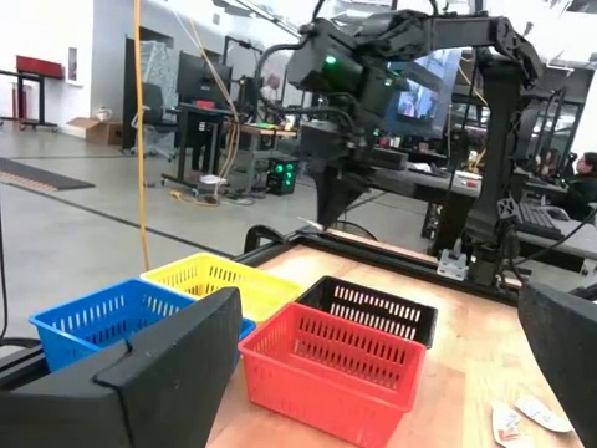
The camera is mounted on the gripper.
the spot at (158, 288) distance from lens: 42 centimeters
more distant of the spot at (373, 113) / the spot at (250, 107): the spot at (250, 107)
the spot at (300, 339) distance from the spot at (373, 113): 27 centimeters
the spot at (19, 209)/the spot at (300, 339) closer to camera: the spot at (300, 339)
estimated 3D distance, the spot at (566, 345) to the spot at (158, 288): 40 centimeters
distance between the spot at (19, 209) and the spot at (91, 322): 319 centimeters
